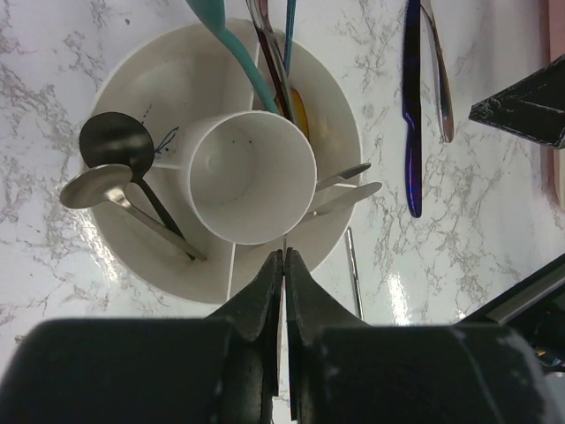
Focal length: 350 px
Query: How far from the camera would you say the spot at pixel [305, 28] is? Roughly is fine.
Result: About 27 centimetres.
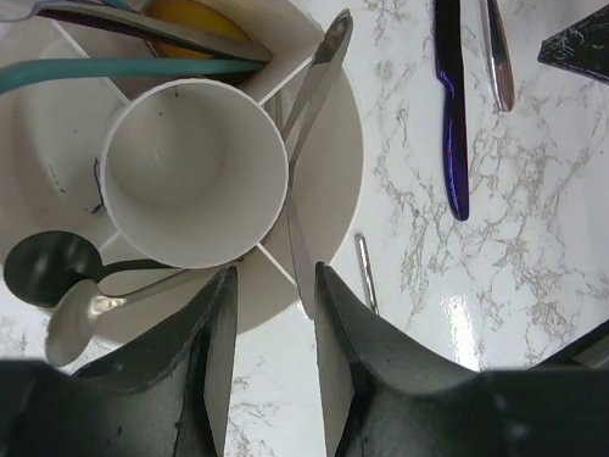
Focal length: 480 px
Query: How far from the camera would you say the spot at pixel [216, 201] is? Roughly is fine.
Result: About 22 centimetres.
